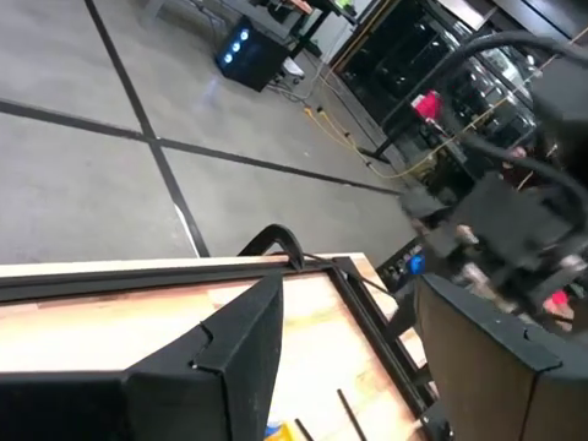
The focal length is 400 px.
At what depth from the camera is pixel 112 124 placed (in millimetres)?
2126

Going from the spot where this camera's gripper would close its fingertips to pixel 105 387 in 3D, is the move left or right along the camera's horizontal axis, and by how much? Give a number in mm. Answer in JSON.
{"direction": "left", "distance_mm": 34}

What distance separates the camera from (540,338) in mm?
66

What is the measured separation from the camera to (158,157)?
7.209 feet

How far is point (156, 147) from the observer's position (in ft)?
7.357

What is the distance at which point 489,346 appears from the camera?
0.223ft

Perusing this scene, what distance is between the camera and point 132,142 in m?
2.137

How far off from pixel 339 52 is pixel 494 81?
2.128m

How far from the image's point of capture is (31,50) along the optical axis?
6.876 ft

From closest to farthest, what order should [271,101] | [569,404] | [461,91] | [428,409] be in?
1. [569,404]
2. [428,409]
3. [271,101]
4. [461,91]

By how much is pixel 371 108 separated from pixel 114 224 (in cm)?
445.3

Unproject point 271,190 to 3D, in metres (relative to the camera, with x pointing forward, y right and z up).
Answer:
(2.769, -0.152, 0.207)

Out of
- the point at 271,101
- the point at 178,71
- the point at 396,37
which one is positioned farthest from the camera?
the point at 396,37

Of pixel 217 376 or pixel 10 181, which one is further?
pixel 10 181

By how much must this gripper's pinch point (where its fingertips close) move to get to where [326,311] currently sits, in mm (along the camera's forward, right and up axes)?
(588, 41, -141)

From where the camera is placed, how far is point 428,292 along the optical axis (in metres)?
0.095

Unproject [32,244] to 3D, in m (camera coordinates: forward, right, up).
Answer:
(1.394, -0.885, -0.081)

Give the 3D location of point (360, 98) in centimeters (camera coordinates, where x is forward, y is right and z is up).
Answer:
(550.6, 93.8, 170.2)

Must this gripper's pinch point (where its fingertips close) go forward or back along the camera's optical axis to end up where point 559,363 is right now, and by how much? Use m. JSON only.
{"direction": "back", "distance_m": 0.051}

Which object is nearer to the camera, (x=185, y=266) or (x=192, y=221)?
(x=185, y=266)

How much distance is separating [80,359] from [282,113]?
3770 mm

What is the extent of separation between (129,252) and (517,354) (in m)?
1.718

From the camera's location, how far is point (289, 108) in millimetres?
4194

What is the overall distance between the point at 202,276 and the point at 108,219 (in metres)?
1.298

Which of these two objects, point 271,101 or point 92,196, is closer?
point 92,196

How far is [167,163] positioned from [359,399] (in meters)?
1.876

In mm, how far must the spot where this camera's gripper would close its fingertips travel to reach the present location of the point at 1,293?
391
